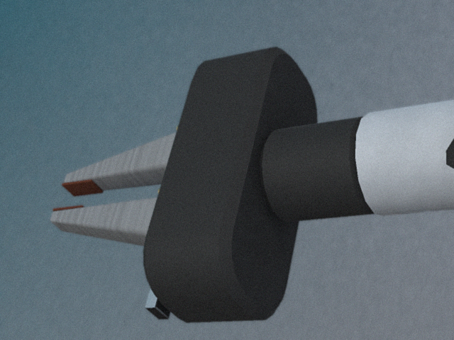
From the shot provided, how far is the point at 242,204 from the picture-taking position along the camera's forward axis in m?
0.375

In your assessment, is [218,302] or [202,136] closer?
[218,302]

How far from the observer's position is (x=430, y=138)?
1.146 ft

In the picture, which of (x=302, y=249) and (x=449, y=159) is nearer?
(x=449, y=159)

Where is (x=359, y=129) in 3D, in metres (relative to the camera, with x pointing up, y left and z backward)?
(0.016, -0.052, -0.368)

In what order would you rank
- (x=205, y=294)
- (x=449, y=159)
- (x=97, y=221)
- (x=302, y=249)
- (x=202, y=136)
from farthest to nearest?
(x=302, y=249)
(x=97, y=221)
(x=202, y=136)
(x=205, y=294)
(x=449, y=159)

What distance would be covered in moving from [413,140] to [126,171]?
0.496 feet

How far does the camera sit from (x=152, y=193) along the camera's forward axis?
211.2 centimetres

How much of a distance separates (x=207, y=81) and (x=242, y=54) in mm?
21

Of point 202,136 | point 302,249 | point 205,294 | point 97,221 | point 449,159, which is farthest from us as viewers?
point 302,249

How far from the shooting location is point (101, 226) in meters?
0.432

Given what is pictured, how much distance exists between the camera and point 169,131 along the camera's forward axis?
226.0 cm

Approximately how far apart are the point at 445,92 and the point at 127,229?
2.061 m

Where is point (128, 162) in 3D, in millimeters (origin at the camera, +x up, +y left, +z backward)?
(4, 47, -448)

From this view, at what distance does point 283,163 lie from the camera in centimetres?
38.1

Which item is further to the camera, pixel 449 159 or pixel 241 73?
pixel 241 73

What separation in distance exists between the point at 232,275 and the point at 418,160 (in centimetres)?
8.4

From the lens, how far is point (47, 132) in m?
2.251

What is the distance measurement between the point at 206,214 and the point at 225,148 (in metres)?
0.033

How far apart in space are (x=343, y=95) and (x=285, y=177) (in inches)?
79.18

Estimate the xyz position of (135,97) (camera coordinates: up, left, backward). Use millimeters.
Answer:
(183, 232, -2349)

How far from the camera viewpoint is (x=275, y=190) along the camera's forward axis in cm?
38.4

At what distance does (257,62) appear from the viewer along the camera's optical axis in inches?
16.18
